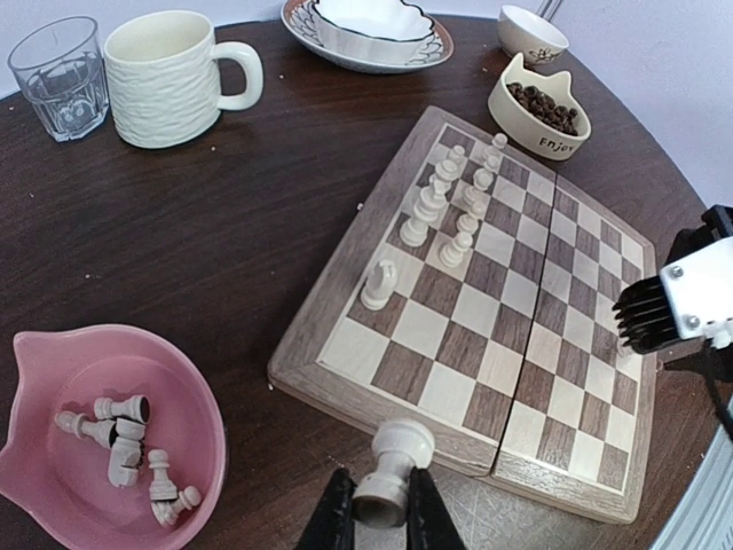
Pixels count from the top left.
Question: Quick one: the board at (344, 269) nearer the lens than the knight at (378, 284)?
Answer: nope

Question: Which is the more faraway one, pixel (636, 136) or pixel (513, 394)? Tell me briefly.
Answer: Comparing how far pixel (636, 136) and pixel (513, 394) are from the camera, the farther is pixel (636, 136).

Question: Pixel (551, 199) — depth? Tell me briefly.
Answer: The camera sees pixel (551, 199) at a depth of 13 in.

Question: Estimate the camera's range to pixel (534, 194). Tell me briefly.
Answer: Measured from the camera, pixel (534, 194) is 13 in away.

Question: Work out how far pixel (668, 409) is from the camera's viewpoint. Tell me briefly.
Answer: The z-distance from the camera to pixel (668, 409) is 11 in.

